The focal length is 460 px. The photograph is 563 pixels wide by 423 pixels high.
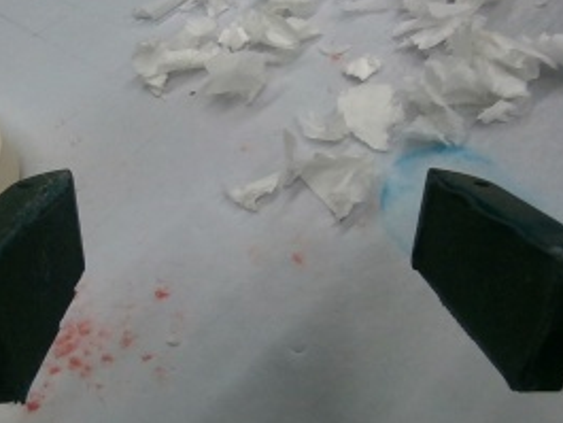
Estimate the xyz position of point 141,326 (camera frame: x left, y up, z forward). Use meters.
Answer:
(0.044, -0.036, 0.140)

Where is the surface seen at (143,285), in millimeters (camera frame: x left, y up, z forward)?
(46, -25, 148)

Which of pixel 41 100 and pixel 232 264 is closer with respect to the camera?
pixel 232 264

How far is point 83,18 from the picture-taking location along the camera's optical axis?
25.3 cm

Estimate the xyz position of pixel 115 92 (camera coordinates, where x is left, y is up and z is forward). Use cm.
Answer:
(7.8, 5.6, 20.9)

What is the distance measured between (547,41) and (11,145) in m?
0.219

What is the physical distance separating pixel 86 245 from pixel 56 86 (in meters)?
0.104

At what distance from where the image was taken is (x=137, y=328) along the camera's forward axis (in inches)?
5.49

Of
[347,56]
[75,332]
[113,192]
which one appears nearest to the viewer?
[75,332]

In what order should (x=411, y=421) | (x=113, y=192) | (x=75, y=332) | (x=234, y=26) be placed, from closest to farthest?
(x=411, y=421) → (x=75, y=332) → (x=113, y=192) → (x=234, y=26)

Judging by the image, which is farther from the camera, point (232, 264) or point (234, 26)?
point (234, 26)

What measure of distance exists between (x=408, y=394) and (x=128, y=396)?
7.7 cm

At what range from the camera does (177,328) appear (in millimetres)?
138

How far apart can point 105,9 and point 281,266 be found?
0.198 m

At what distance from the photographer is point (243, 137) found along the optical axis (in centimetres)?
18.3

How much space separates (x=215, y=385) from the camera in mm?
127

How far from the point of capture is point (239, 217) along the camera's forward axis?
0.160 metres

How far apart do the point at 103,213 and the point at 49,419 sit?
7.4 cm

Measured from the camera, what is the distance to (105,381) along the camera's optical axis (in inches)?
5.13

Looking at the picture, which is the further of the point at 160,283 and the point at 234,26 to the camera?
the point at 234,26

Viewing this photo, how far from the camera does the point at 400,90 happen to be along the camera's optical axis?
0.604 feet

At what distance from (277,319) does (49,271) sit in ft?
0.239

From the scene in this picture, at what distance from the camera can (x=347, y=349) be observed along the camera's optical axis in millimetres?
131
